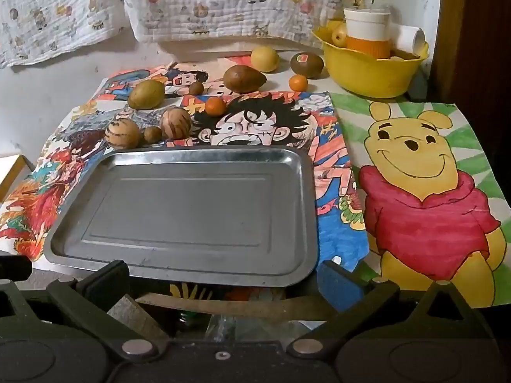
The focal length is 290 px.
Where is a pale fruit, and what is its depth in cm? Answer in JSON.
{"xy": [338, 36], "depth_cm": 45.7}
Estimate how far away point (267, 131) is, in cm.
41.8
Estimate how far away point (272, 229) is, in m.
0.296
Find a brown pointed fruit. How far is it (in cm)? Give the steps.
Position in the image: (244, 79)
Edges: (225, 71), (259, 88)
Span in the image = sqrt((259 - 225)^2 + (88 - 71)^2) = 38 px
Actual span ≈ 6.8 cm
Depth = focal length * actual span / span in the image = 290 * 6.8 / 38 = 51.9 cm
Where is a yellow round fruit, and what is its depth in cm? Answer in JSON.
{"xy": [265, 58], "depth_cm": 53.2}
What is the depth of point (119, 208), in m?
0.351
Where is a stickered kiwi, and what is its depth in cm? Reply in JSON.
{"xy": [306, 64], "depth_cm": 49.5}
